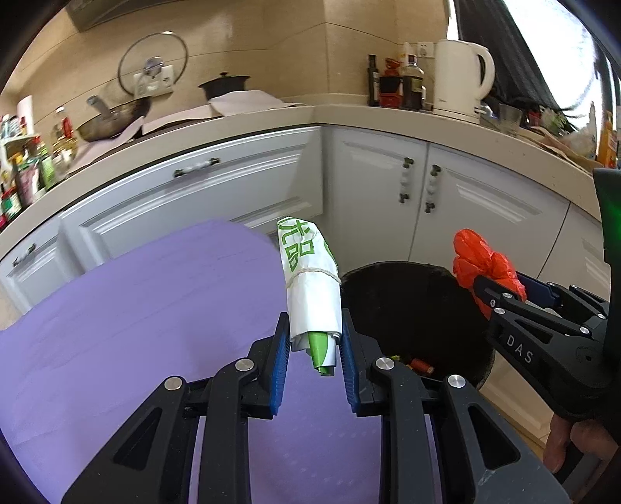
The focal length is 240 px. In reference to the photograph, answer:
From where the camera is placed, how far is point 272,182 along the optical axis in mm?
645

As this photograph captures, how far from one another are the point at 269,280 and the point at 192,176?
0.41 meters

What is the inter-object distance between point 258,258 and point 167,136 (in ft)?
1.39

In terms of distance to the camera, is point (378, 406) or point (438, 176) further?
point (438, 176)

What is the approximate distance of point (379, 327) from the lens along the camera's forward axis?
16.54 inches

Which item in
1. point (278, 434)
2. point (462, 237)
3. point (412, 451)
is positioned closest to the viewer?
point (412, 451)

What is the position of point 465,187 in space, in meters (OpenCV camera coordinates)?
(0.321, -0.154, 0.413)

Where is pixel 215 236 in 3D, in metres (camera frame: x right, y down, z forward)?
(-0.154, -0.038, 0.350)

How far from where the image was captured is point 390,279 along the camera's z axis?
404 mm

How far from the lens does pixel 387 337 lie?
421mm

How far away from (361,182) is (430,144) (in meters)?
0.26

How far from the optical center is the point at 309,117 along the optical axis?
2.080 feet

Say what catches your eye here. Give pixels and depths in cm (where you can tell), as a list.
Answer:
- red bag (485, 264): 15.5 cm
- bin (411, 302): 40.9 cm
- white kettle (462, 78)
- wok (113, 120)
- black pot (225, 83): 63.1 cm
- purple table (136, 310): 22.7 cm

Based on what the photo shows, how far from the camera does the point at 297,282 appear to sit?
11.1 cm

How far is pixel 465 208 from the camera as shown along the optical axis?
432mm

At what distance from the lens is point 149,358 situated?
0.18 metres

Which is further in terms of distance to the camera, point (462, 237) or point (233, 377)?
point (462, 237)

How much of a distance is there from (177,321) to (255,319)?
0.291ft
